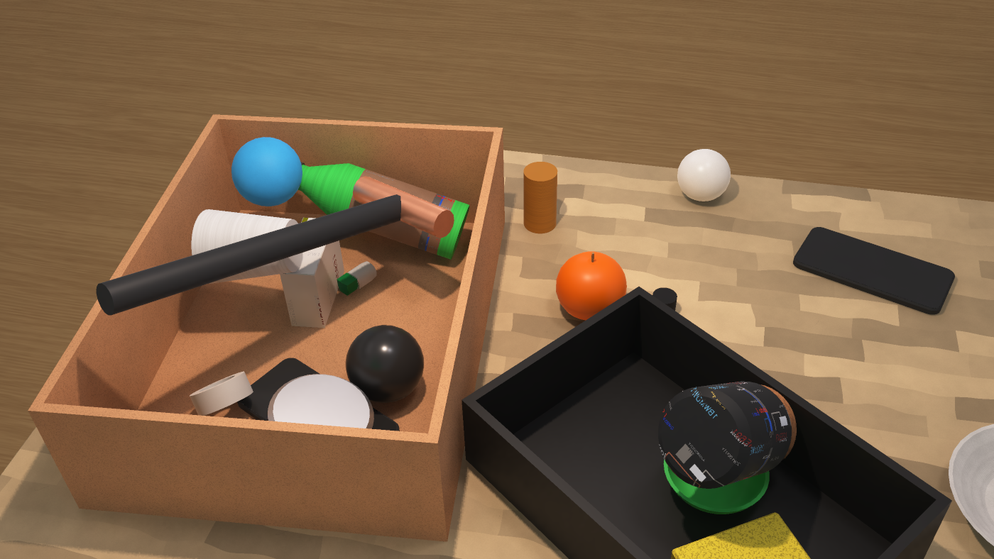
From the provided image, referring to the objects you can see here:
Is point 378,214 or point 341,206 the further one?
point 341,206

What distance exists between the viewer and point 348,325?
36.42 inches

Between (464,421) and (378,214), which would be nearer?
(464,421)

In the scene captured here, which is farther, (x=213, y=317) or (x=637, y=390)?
(x=213, y=317)

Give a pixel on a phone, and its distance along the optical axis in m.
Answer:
(875, 269), 0.961 m

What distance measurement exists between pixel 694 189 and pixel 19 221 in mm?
1812

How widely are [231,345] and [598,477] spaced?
36.8 cm

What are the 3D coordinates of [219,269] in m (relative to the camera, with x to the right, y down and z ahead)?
(-0.218, -0.008, 0.758)

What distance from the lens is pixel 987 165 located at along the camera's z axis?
2349mm

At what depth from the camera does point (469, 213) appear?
40.59 inches

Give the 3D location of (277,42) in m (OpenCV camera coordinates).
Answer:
(-0.655, -0.709, 2.895)

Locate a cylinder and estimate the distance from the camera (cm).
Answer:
[540,197], 99.6 cm

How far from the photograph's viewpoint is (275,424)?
0.684 metres

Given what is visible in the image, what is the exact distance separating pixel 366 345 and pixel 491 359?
132 mm

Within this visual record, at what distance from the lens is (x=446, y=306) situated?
0.943 m

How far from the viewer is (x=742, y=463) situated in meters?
0.672

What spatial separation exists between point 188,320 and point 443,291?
248 mm

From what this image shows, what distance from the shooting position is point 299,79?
272.9cm

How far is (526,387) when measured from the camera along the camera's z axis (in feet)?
2.615
